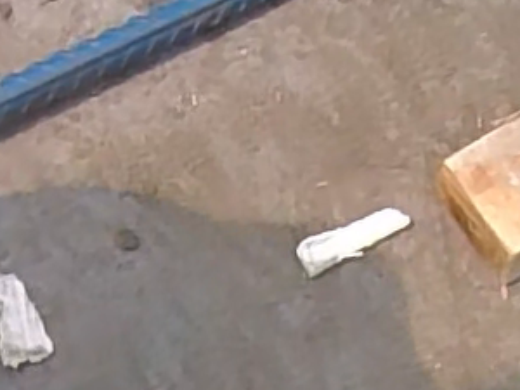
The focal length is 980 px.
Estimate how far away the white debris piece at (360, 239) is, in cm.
51.4
